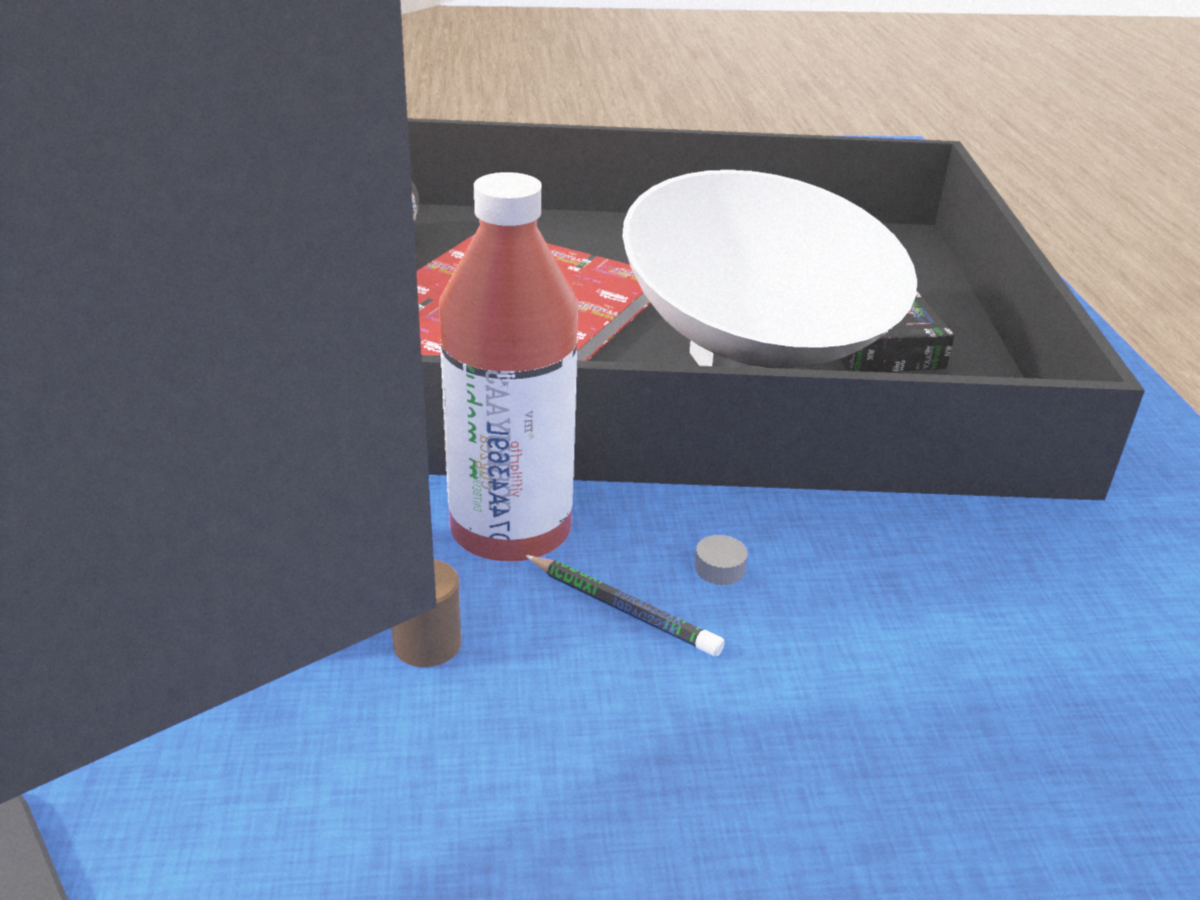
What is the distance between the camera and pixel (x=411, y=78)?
396.0cm.

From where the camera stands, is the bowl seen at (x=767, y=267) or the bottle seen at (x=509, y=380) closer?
The bottle.

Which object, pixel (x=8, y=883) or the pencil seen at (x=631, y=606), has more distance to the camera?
The pencil seen at (x=631, y=606).

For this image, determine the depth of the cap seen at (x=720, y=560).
57.6cm.

